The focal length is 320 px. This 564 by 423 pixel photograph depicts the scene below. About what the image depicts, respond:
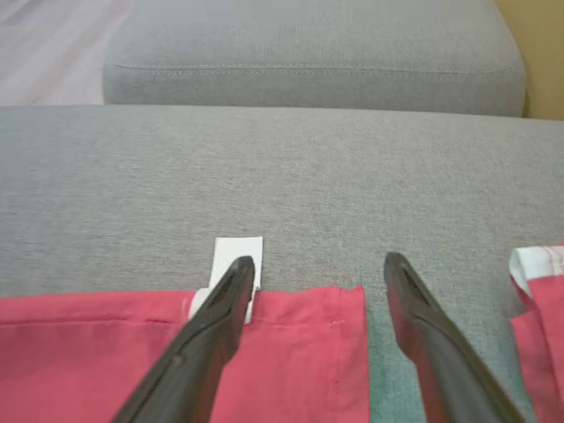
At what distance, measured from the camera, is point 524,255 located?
122mm

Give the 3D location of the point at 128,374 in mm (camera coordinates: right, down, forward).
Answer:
(-65, 69, 135)

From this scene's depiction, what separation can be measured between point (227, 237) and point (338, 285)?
6.7 cm

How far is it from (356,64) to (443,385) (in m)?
0.38

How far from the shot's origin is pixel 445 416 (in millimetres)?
56

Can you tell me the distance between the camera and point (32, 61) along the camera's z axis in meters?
1.16

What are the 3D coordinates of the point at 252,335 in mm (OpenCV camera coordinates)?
(-13, 54, 138)

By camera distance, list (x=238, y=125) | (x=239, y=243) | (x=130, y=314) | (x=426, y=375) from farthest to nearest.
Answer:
(x=238, y=125), (x=239, y=243), (x=130, y=314), (x=426, y=375)

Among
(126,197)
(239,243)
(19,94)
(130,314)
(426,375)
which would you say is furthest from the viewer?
(19,94)

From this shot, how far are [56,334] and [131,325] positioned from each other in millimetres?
34

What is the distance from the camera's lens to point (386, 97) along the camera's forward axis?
376 millimetres

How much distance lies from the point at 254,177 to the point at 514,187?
0.17m

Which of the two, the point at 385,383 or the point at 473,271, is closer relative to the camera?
the point at 385,383

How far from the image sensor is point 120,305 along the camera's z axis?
15.0 centimetres

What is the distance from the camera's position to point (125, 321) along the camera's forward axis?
146mm

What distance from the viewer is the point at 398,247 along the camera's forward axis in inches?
6.61

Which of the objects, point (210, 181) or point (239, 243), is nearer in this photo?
point (239, 243)

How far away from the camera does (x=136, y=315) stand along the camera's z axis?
146mm

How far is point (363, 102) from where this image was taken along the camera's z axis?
1.244 ft

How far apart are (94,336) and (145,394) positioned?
0.10 meters

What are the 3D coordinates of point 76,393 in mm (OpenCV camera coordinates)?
(-85, 75, 132)

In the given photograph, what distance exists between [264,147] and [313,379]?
16.2 cm

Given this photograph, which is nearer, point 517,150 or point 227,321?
point 227,321
